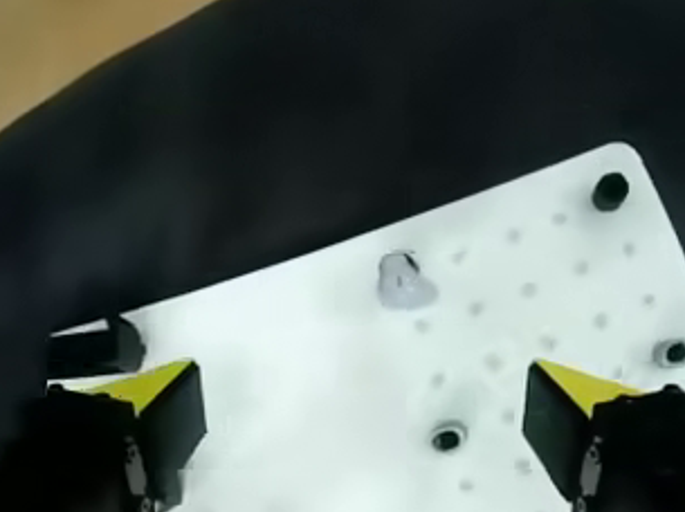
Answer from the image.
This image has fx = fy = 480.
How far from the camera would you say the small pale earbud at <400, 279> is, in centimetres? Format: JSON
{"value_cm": 16.3}

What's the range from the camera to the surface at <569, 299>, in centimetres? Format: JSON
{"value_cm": 15.0}

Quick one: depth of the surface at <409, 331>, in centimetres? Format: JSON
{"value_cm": 16.6}

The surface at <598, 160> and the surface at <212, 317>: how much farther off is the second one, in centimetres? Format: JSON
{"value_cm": 3.9}

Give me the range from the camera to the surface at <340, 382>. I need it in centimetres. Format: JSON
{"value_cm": 17.0}

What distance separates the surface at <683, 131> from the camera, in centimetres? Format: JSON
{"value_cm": 15.2}

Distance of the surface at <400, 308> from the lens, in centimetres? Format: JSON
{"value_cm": 17.0}

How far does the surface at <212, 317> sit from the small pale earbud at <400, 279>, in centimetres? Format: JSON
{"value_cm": 8.4}

